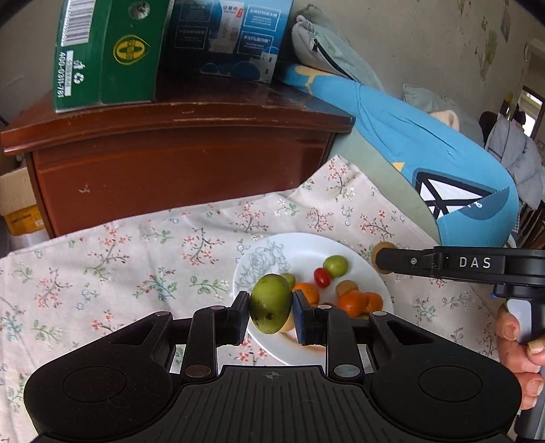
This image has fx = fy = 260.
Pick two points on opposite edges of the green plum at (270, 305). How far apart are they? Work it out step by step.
Physical span ≈ 3.6 cm
Opposite edges: (270, 273), (270, 334)
Span in the image = 334 - 273 = 61 px
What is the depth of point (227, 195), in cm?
38.0
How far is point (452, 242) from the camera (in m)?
0.278
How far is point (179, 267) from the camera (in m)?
0.287
